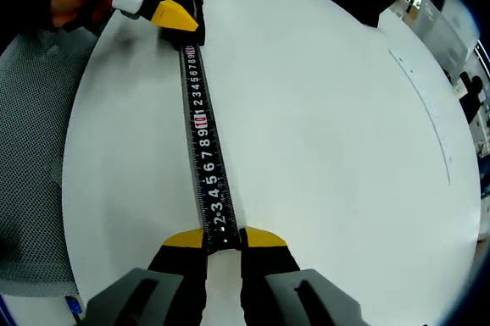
**Question:** I'm about to grab the tape measure at column 214, row 201. How wide is it, in m?
**Answer:** Looks like 0.022 m.

**Question:** I'd like the distance from the camera to the tape measure at column 214, row 201. In m, please.
**Answer:** Looks like 0.111 m.

